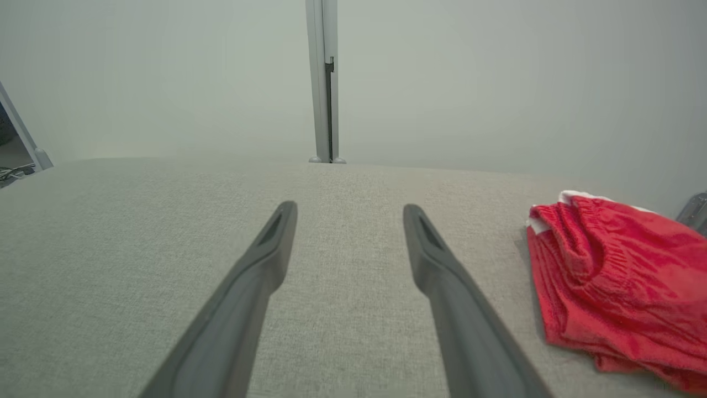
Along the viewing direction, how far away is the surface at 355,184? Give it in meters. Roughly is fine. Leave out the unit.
0.39
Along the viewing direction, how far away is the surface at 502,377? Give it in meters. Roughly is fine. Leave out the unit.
0.05
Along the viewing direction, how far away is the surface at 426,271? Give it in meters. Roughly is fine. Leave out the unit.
0.08
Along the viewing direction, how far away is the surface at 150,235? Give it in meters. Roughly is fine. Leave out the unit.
0.29
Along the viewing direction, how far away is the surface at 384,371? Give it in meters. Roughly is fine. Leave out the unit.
0.18
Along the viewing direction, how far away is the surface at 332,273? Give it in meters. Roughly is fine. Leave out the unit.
0.25
